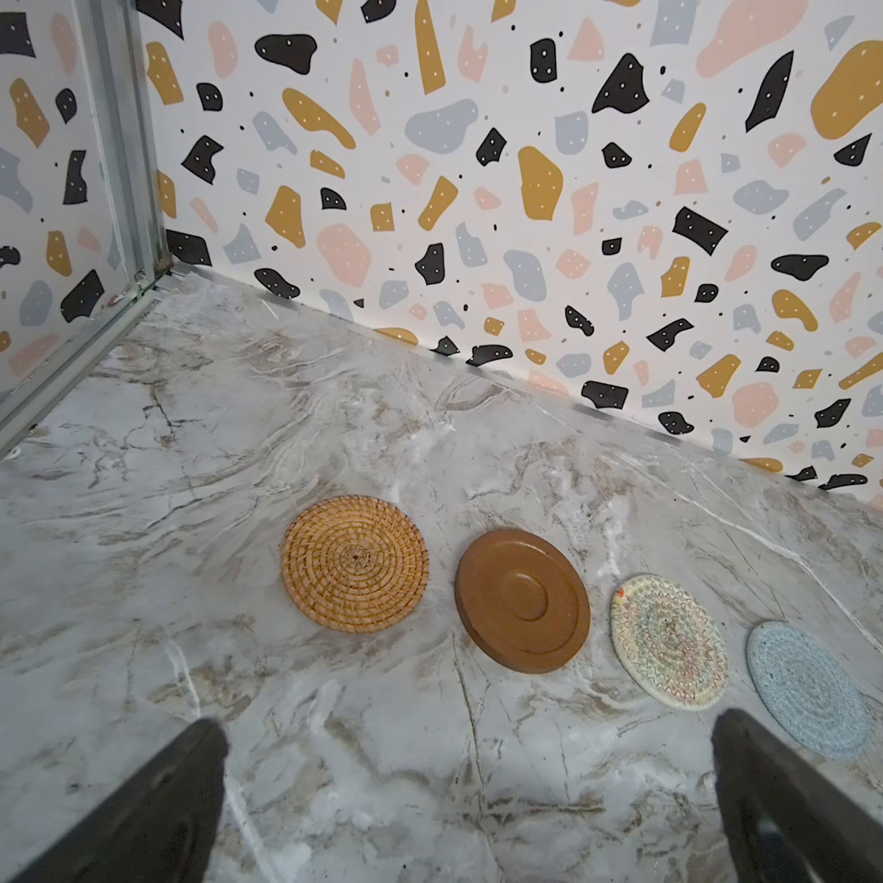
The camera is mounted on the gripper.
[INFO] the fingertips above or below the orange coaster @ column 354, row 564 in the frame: Below.
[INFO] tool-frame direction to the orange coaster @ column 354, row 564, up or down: Down.
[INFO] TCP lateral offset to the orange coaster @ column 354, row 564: 8 cm left.
